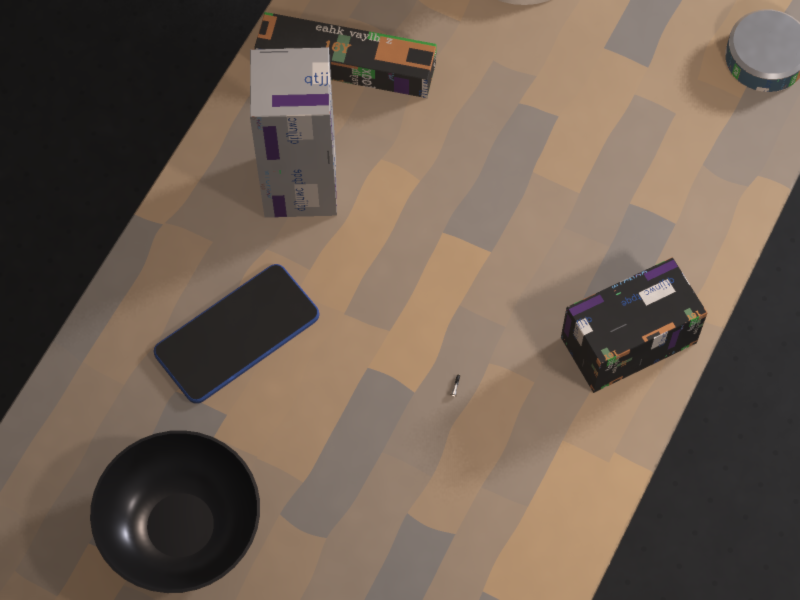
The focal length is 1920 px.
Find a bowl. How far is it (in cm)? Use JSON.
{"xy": [175, 511], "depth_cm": 182.3}
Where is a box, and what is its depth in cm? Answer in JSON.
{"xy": [633, 324], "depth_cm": 182.4}
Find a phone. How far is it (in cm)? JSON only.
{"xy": [236, 333], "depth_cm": 189.4}
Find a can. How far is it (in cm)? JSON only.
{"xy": [765, 50], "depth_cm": 199.6}
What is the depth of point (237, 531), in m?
1.803
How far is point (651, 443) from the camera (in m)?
1.855
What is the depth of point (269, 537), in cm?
181.6
